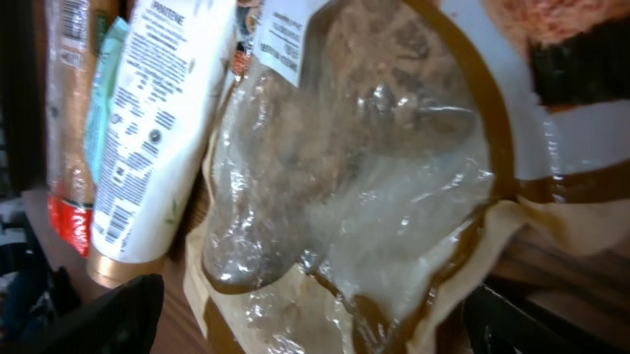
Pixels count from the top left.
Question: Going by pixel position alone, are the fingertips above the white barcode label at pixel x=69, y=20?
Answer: no

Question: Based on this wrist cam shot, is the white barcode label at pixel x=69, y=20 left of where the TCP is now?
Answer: yes

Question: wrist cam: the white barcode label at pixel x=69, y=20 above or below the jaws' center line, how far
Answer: up by 3.1 inches

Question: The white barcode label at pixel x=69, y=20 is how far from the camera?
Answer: 9.2 inches

